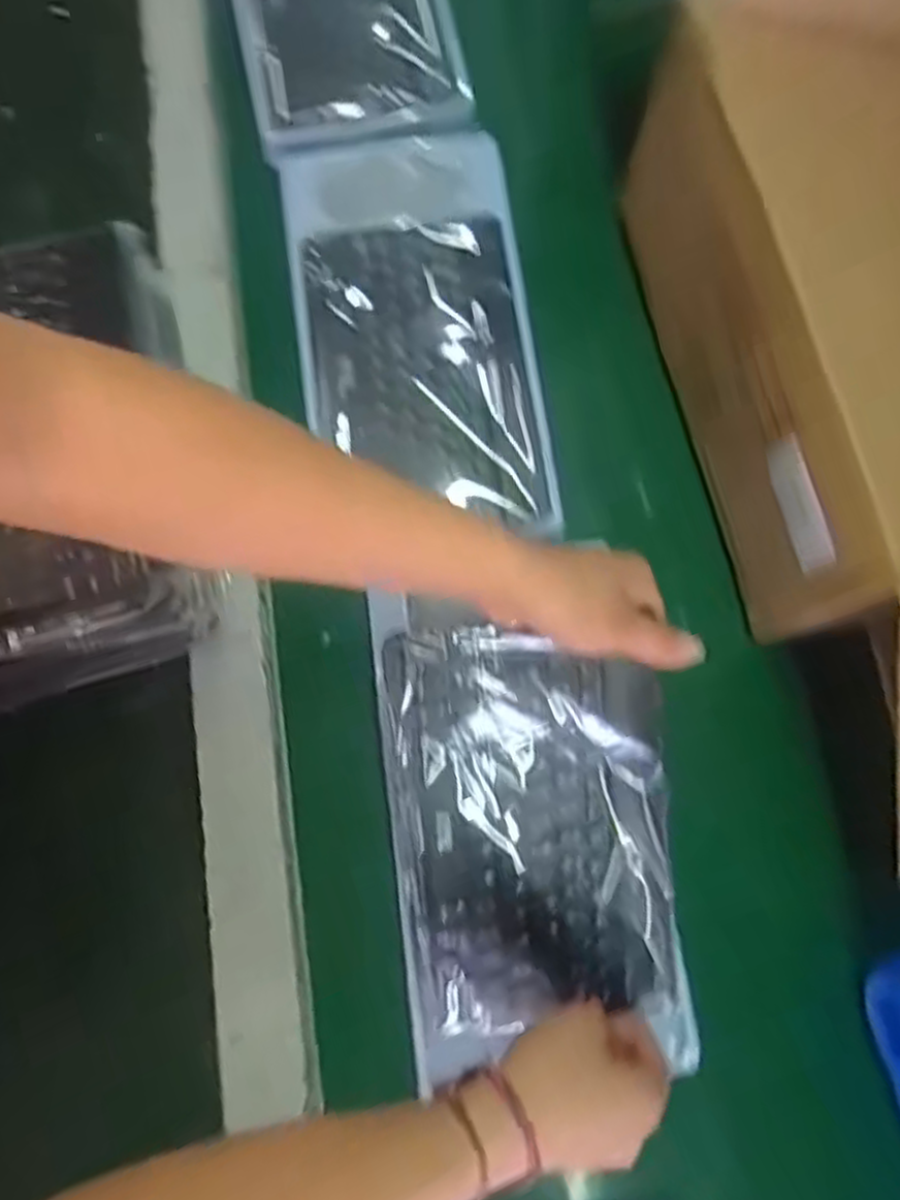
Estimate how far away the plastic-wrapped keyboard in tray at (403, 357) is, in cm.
57.6
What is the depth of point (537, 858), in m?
0.442
